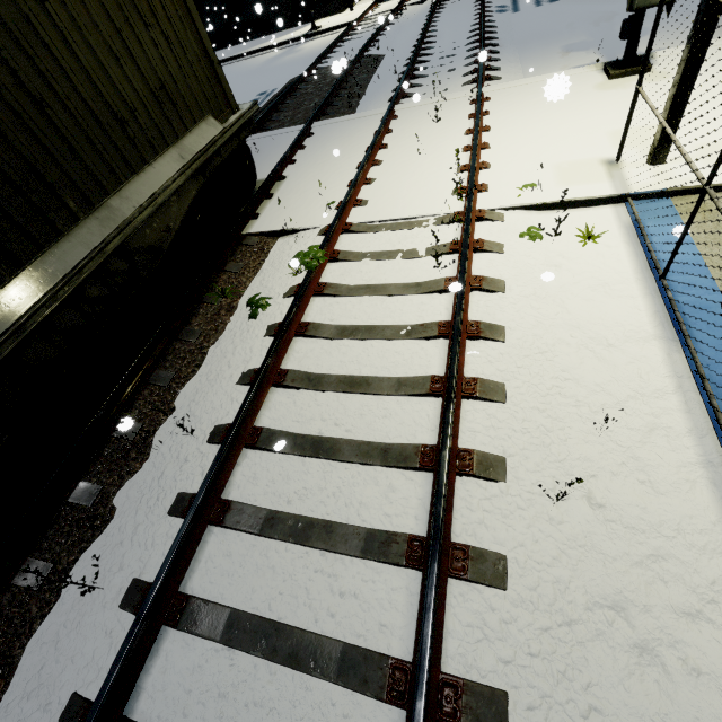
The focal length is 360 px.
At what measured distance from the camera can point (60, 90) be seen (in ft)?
13.0

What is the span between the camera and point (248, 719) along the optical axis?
2400 mm

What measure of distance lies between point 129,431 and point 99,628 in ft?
6.61

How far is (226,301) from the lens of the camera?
18.6 feet

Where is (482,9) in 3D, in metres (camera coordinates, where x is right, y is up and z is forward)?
(4.46, 12.93, 13.28)

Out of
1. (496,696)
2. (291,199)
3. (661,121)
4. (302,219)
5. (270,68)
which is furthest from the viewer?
(270,68)

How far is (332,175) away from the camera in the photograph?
294 inches

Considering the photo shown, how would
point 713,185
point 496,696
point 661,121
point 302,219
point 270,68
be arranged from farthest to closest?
point 270,68, point 302,219, point 713,185, point 661,121, point 496,696

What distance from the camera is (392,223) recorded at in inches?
229

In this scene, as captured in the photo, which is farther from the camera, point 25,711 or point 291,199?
point 291,199

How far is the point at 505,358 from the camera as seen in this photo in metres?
3.71

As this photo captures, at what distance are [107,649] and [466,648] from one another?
277cm

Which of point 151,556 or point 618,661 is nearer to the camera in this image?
point 618,661

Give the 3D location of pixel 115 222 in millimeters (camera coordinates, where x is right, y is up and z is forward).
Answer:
(-2995, 1687, 4406)

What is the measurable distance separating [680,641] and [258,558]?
2.93 metres

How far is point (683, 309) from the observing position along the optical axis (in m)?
3.64

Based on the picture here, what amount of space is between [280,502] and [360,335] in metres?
2.06

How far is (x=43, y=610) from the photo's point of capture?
3273 millimetres

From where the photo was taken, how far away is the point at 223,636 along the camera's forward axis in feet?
8.84

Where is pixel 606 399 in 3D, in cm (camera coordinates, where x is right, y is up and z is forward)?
(221, -35, 326)

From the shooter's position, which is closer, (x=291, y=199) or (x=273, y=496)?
(x=273, y=496)

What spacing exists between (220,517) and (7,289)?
304cm

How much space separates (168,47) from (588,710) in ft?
27.7
